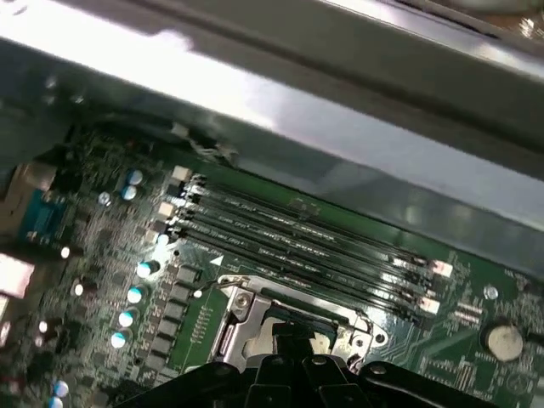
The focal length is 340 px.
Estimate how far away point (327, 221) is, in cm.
19.4
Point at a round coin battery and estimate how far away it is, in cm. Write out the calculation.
Pixel: (503, 341)
Edges: (484, 342), (524, 342)
Apparent span = 524 - 484 = 40 px
True span ≈ 2.2 cm
Depth = focal length * true span / apparent span = 340 * 2.2 / 40 = 18.7 cm
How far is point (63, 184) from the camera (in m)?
0.18
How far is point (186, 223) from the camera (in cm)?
19.0
